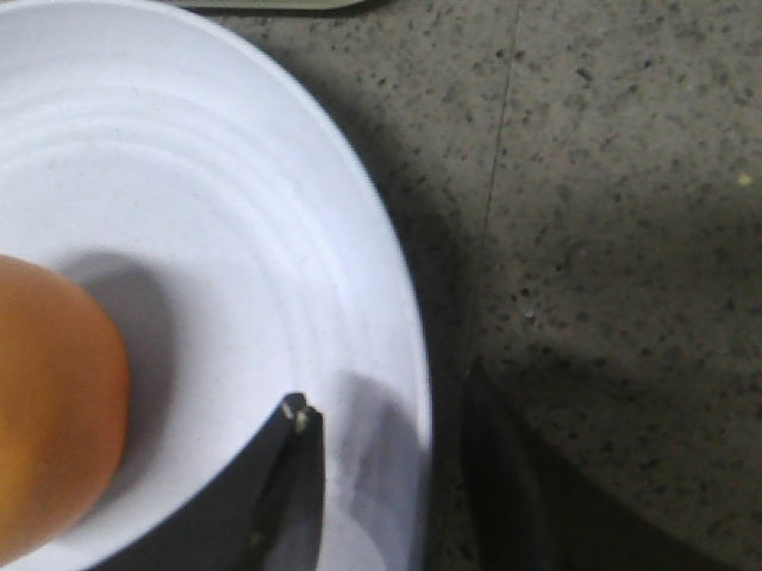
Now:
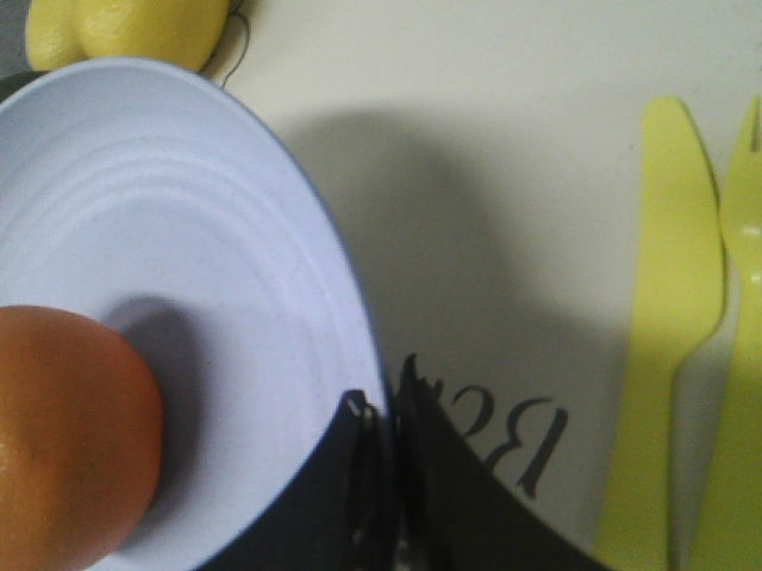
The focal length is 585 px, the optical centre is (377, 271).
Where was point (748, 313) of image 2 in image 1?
out of view
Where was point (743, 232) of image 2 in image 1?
out of view
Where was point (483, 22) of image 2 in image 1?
out of view
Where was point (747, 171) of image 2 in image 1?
out of view
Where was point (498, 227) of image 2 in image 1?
out of view
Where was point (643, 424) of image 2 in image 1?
out of view
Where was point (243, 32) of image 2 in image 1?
out of view
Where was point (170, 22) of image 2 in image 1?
out of view
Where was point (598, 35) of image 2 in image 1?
out of view
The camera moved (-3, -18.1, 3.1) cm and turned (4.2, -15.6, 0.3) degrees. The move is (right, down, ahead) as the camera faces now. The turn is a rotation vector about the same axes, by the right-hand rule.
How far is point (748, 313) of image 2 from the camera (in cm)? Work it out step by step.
Same point in image 1: out of view, so can't triangulate
Depth by eye ≈ 15.0 cm
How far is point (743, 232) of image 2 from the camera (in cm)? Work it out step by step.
Same point in image 1: out of view, so can't triangulate
Depth by eye ≈ 15.4 cm
